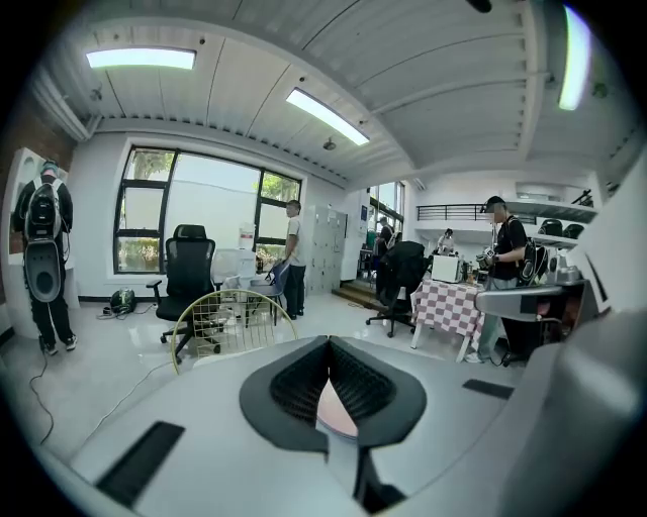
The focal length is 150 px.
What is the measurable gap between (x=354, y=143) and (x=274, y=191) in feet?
6.046

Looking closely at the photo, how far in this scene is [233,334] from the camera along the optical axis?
138.4cm

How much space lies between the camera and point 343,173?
3.407 metres

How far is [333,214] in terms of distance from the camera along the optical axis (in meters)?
3.148

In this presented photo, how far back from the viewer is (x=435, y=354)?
1.265 meters

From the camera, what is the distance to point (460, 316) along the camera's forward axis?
1070mm

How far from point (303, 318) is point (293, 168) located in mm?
2892

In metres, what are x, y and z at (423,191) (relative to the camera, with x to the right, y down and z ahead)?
(4.746, -3.441, 6.410)

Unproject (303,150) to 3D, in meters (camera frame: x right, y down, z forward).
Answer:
(-0.445, -2.168, 2.604)

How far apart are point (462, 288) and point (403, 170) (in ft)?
8.150

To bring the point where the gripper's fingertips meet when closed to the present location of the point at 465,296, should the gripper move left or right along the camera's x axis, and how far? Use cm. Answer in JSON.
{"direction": "right", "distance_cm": 121.8}

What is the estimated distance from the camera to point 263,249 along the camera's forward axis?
3009 millimetres

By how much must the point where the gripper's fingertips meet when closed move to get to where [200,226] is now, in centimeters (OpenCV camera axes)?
(-131.0, -41.1, 119.3)

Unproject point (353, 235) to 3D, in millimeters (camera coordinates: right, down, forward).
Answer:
(745, -704, 4168)

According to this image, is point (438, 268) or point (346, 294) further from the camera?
point (346, 294)

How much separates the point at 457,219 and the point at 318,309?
702.7 cm

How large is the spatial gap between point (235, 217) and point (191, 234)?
1461mm

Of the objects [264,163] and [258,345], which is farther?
[264,163]

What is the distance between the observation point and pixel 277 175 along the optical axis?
296.5 centimetres

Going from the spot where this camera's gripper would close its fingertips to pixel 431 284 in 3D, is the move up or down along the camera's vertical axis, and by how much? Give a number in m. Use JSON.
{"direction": "down", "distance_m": 0.174}

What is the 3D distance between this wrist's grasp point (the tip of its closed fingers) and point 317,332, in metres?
1.784

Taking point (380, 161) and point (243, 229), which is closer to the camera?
point (243, 229)

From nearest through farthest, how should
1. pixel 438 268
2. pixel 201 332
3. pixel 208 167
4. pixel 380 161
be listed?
pixel 201 332, pixel 438 268, pixel 208 167, pixel 380 161

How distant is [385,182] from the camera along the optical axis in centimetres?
299.4

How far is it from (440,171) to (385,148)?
1036 millimetres

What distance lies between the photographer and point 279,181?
3034 millimetres

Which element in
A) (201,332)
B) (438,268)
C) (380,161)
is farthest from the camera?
(380,161)
